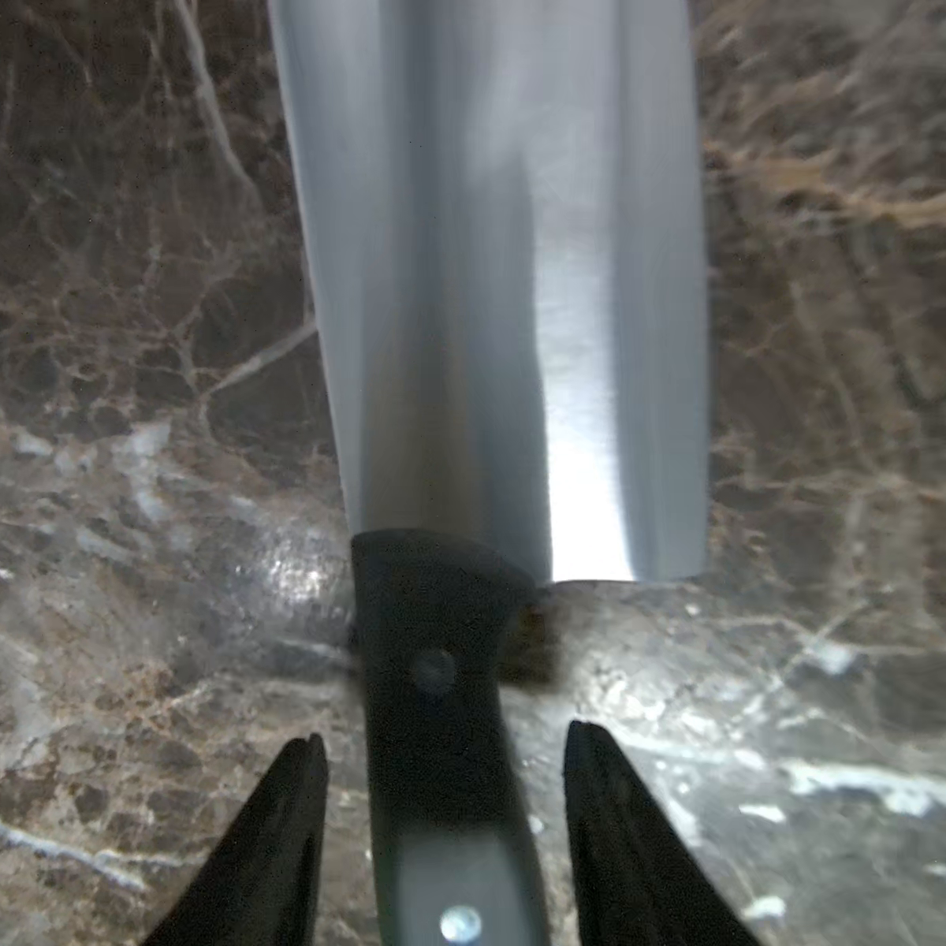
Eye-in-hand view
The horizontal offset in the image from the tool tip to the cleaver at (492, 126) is 1.0 centimeters to the right.
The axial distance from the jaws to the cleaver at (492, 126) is 4.1 centimeters.
